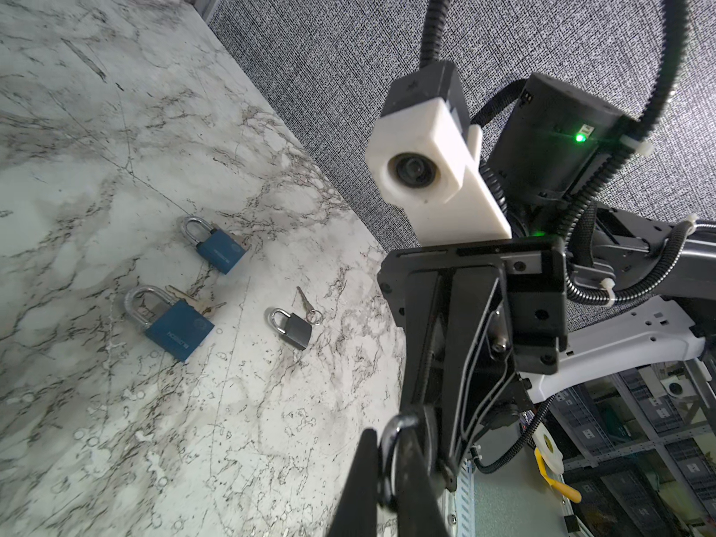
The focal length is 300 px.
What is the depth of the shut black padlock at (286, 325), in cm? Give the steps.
True span ≈ 5.5 cm
Edges: (266, 313), (310, 340)
Span in the image = √((310 − 266)² + (340 − 313)²) = 52 px
Distance = focal length × true span / span in the image = 300 × 5.5 / 52 = 31.7 cm
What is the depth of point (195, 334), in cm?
24.4
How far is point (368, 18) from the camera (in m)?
0.542
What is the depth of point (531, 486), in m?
0.614
